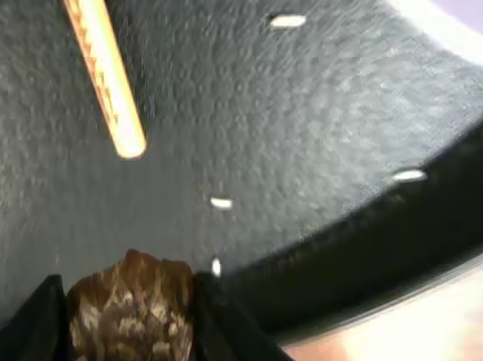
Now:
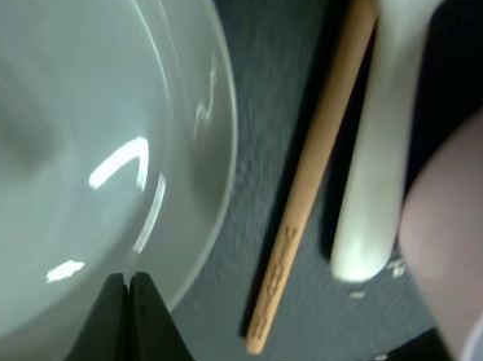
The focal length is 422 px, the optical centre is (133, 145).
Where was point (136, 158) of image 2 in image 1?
out of view
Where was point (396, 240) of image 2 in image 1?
out of view
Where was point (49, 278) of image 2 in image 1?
out of view
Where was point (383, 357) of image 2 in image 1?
[418, 172]
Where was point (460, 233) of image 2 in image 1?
out of view
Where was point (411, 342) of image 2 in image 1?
[466, 133]
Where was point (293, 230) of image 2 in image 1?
out of view
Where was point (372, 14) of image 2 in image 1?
out of view
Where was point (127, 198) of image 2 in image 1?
out of view
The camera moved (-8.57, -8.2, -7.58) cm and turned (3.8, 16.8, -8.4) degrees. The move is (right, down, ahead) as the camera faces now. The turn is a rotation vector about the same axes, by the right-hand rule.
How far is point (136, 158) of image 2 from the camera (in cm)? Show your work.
Same point in image 1: out of view, so can't triangulate
Depth by eye: about 12.0 cm
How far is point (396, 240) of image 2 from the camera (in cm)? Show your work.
Same point in image 1: out of view, so can't triangulate
Depth by eye: about 15.8 cm
